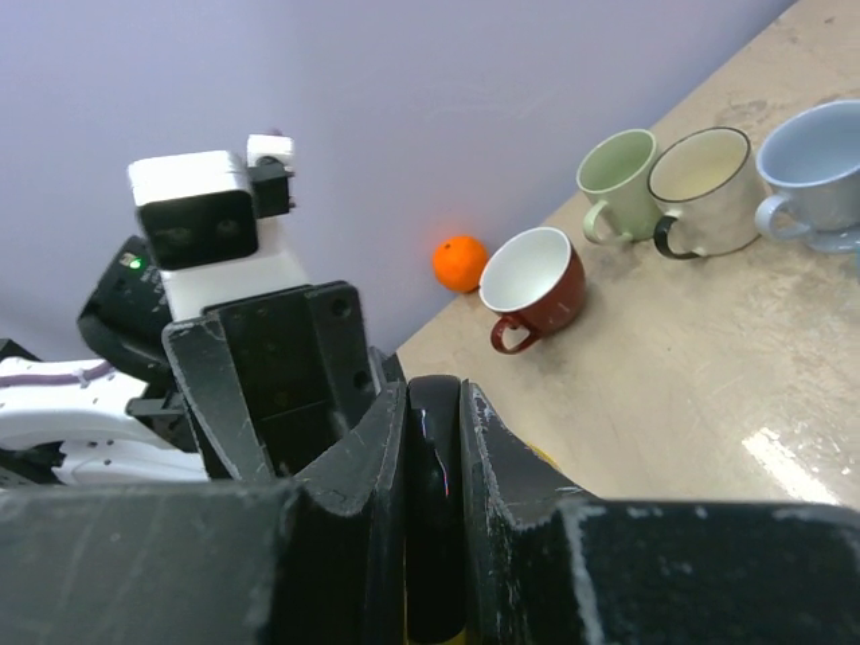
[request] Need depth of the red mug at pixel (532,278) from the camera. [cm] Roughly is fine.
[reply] 61 cm
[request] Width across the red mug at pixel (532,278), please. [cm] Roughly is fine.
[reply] 11 cm
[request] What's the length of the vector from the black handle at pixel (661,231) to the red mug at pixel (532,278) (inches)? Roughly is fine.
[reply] 7 in
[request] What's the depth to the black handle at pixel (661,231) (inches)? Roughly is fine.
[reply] 19 in
